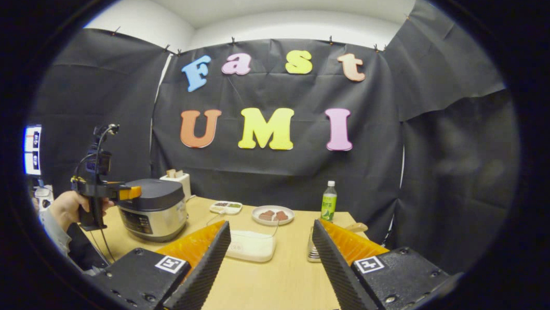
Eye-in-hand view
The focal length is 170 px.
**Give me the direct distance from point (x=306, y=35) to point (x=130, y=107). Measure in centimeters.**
It's about 152 cm.

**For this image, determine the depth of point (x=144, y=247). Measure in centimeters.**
Somewhere near 31 cm.

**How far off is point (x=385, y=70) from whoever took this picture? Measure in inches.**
The camera is 35 in from point (x=385, y=70).

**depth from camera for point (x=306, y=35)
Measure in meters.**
1.02 m from the camera.

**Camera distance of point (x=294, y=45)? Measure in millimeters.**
1016 mm, roughly.

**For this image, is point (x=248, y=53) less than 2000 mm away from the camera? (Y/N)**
Y

